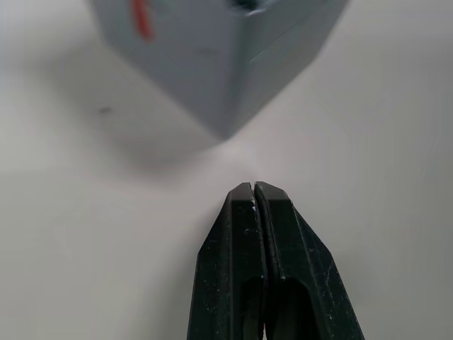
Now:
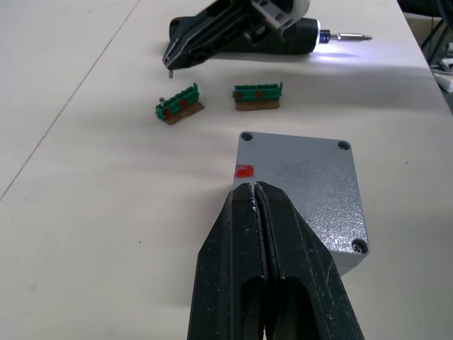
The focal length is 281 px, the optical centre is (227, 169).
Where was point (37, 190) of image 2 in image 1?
out of view
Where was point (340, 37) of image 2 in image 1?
out of view
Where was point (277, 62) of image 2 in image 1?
out of view
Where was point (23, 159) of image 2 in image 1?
out of view
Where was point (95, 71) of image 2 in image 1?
out of view
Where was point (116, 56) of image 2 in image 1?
out of view
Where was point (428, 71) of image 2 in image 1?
out of view
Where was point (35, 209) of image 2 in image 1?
out of view
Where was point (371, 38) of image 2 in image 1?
out of view
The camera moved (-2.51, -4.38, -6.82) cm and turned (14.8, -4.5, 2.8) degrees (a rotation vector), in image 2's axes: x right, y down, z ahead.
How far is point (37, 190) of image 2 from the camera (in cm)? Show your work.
Match in image 1: out of view, so can't triangulate
Depth ≈ 20.6 cm
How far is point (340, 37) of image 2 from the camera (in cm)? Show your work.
Match in image 1: out of view, so can't triangulate
Depth ≈ 33.1 cm
